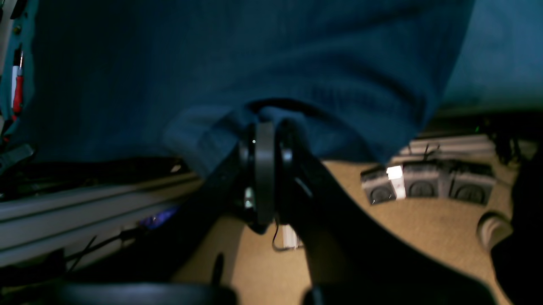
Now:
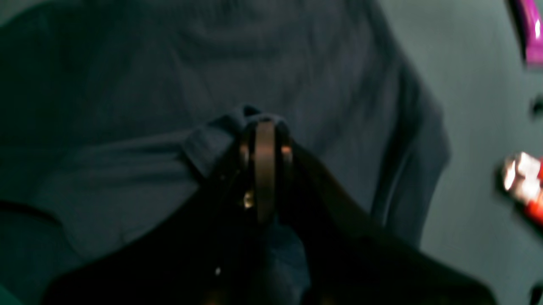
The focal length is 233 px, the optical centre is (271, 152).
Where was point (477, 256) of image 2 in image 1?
out of view
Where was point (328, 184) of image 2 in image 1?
on the gripper
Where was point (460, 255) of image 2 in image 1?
out of view
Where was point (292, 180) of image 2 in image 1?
on the gripper
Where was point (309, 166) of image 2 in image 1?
on the gripper
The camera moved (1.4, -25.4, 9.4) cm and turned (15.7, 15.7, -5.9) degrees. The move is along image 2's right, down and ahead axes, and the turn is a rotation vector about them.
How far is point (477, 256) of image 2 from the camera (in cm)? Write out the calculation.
Same point in image 1: out of view, so can't triangulate
Depth ≈ 12.9 cm
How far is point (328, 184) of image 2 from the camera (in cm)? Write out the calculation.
Same point in image 1: it moves with the camera, so can't triangulate
Depth ≈ 7.6 cm
